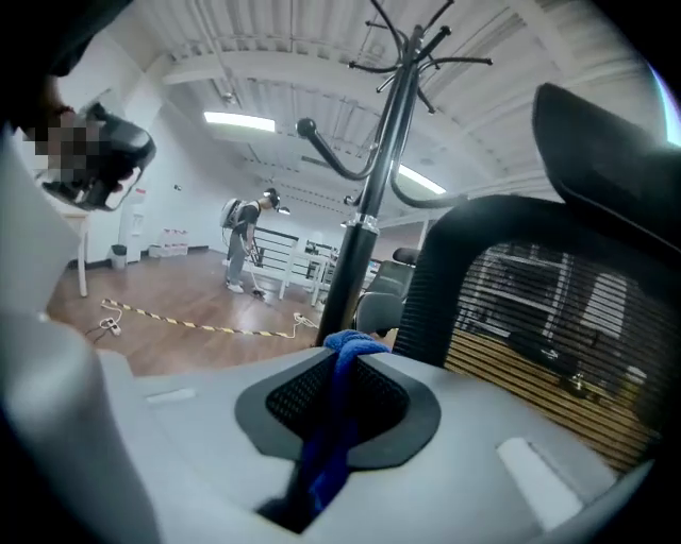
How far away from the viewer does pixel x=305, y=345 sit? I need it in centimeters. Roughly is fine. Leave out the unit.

144

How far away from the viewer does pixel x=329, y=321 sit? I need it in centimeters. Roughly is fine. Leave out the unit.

25

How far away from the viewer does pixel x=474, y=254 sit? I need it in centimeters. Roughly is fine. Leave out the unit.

12

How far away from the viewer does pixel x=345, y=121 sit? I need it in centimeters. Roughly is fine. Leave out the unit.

209

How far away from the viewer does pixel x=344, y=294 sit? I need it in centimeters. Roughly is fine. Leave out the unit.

25

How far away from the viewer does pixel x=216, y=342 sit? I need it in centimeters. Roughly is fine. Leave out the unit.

104

